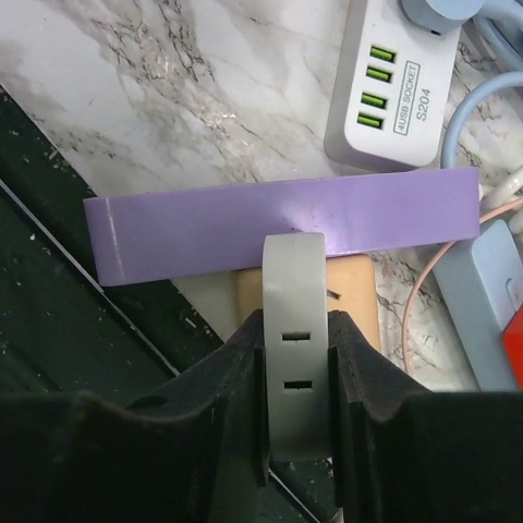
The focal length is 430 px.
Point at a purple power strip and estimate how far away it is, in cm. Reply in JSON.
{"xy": [154, 236], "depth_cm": 15.1}
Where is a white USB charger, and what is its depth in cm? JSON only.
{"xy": [396, 64], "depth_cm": 19.7}
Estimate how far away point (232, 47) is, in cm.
20.7
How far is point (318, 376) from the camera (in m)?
0.110
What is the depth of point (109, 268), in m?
0.149
